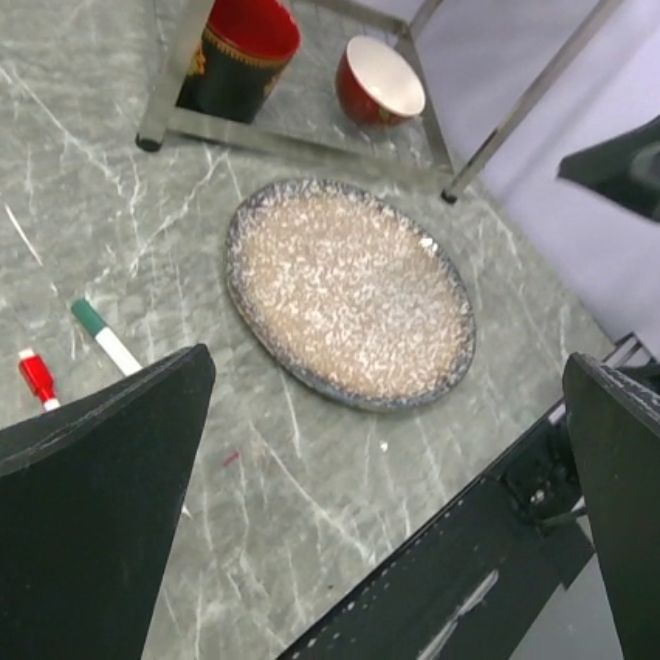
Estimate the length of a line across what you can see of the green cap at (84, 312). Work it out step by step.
Real span: about 3.0 cm
Edge pixels: (75, 301), (99, 331)
Apparent span = sqrt((99 - 75)^2 + (331 - 301)^2) = 38 px
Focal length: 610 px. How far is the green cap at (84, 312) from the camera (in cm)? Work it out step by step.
Depth = focal length * real span / apparent span = 610 * 3.0 / 38 = 48.2 cm
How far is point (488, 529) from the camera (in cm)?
54.0
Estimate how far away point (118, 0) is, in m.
0.683
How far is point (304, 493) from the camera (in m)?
0.469
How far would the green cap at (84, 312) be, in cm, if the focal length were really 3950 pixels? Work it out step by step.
Depth = focal length * real span / apparent span = 3950 * 3.0 / 38 = 311.8 cm
